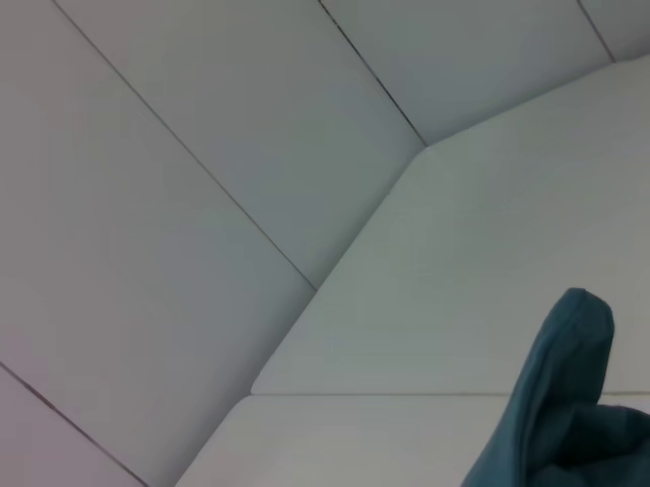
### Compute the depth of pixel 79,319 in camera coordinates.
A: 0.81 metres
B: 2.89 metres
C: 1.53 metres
A

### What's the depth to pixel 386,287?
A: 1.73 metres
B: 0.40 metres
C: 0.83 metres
C

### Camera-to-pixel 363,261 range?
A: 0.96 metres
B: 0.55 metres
A

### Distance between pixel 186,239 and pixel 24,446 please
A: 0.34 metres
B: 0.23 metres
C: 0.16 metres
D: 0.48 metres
A

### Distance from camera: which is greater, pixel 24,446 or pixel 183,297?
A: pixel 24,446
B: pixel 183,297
B

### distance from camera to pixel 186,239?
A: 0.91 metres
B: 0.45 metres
A

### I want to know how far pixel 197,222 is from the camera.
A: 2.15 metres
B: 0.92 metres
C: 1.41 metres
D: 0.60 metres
B

